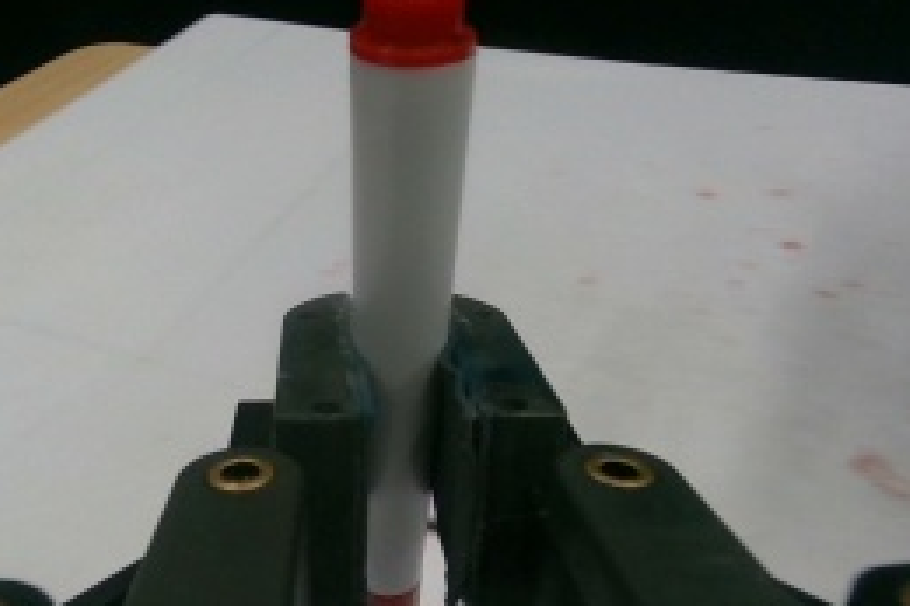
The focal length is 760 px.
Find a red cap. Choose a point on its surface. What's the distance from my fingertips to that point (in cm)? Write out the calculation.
Where the fingertips would meet: pixel (380, 377), depth: about 10.8 cm
Red cap: pixel (411, 33), depth: about 6.9 cm
Ahead = object depth - fingertip depth = 6.9 - 10.8 = -3.9 cm
Right of the fingertips: about 0.1 cm
Down from the fingertips: about -3.0 cm
Distance = sqrt(ahead^2 + right^2 + down^2) = sqrt((-3.9)^2 + 0.1^2 + (-3.0)^2) = 4.9 cm
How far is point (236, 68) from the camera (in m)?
0.393
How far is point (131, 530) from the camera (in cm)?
18.0
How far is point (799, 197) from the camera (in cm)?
27.7
